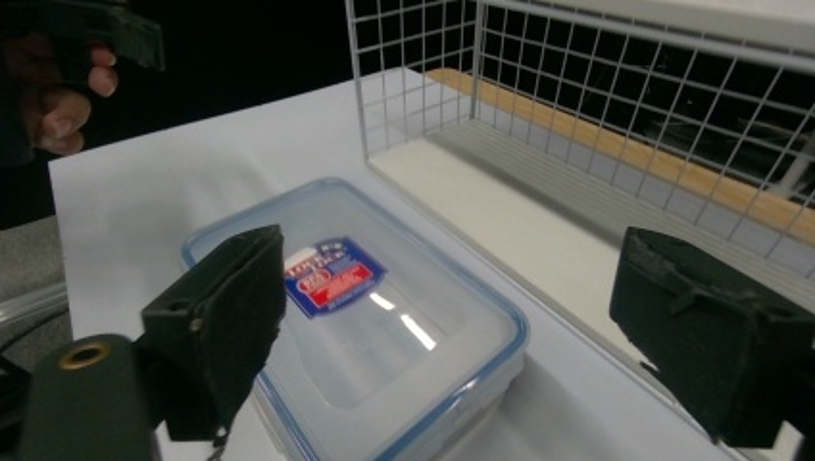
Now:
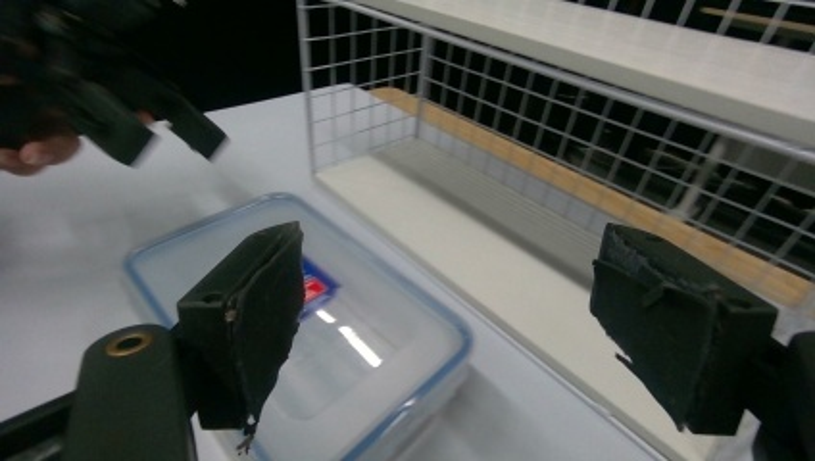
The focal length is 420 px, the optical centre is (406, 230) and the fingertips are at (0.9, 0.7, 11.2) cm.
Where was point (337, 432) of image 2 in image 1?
[382, 423]
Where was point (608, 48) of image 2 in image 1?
out of view
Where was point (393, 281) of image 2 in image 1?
[443, 265]
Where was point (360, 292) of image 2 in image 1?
[409, 277]
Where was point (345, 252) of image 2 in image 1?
[393, 236]
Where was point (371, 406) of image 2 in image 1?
[420, 394]
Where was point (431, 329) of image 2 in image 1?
[483, 316]
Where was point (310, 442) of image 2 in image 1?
[353, 433]
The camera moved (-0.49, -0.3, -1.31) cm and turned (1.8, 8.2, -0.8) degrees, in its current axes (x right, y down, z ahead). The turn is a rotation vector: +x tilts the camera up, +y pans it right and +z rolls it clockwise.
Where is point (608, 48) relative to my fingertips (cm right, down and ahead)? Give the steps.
Same point in image 1: out of view, so can't triangulate
Depth ≈ 21.0 cm
Right of the camera = (x - centre x) · depth / focal length = (608 - 406) · 21.0 / 420 = 10.1 cm
Down from the camera = (y - centre y) · depth / focal length = (48 - 230) · 21.0 / 420 = -9.1 cm
Offset = (right, down, depth) - fingertips = (10.1, -9.1, 21.0) - (0.9, 0.7, 11.2) = (9.2, -9.8, 9.8) cm
Between the fingers? no
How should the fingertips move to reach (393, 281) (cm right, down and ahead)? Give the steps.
Same point in image 1: (443, 265)
Lens distortion: small, but there's too little parallax to triangulate reliably
Depth ≈ 24.9 cm
Right of the camera = (x - centre x) · depth / focal length = (393 - 406) · 24.9 / 420 = -0.8 cm
Down from the camera = (y - centre y) · depth / focal length = (281 - 230) · 24.9 / 420 = 3.0 cm
Offset = (right, down, depth) - fingertips = (-0.8, 3.0, 24.9) - (0.9, 0.7, 11.2) = (-1.7, 2.3, 13.7) cm
Between the fingers? no
